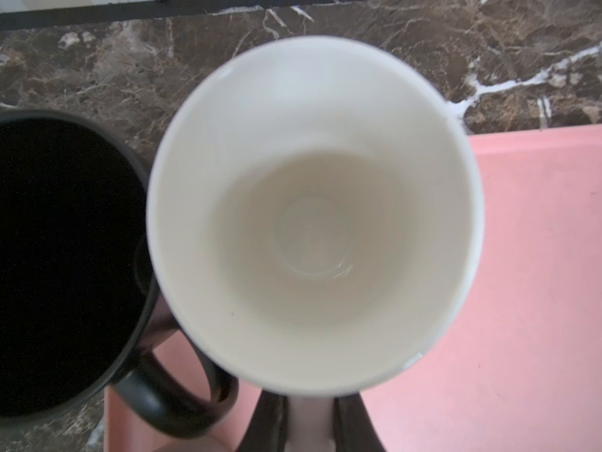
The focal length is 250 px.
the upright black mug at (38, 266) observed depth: 11.5 centimeters
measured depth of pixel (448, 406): 16.0 centimeters
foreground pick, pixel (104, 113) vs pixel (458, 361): pixel (458, 361)
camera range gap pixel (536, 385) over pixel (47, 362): 6.5 centimeters
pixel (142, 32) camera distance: 20.5 centimeters
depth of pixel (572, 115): 18.5 centimeters
